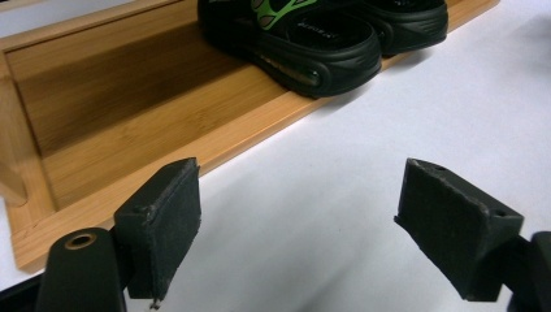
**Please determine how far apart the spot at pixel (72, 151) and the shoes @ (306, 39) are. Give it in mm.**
169 millimetres

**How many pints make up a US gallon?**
Eight pints

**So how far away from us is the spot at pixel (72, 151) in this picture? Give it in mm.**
176 millimetres

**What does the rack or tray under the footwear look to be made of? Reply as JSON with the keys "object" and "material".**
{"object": "rack or tray", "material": "wood or bamboo"}

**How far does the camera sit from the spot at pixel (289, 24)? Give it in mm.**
187 millimetres

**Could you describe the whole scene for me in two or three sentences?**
A pair of dark shoes with some bright green detail rests on the edge of a light brown rack or tray near the top of the view. The surface in front of it is plain and white. Two black gripper jaws reach in from the left and right, open and holding nothing.

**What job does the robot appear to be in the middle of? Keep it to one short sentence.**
It seems to be handling footwear at a rack.

